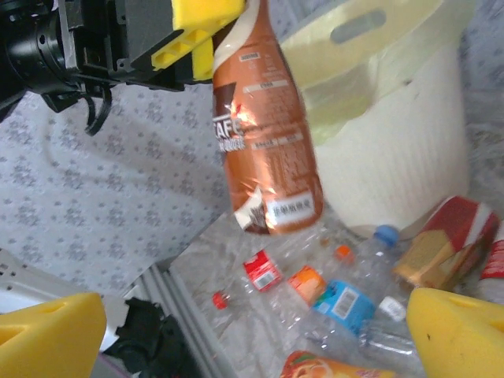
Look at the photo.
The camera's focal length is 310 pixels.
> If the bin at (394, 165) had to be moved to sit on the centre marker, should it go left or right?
Left
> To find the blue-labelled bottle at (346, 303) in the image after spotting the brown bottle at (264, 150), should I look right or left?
Right
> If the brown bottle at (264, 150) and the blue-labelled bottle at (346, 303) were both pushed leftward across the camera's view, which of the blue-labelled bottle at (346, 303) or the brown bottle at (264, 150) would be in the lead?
The brown bottle
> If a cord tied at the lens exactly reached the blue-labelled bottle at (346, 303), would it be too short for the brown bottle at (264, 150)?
No
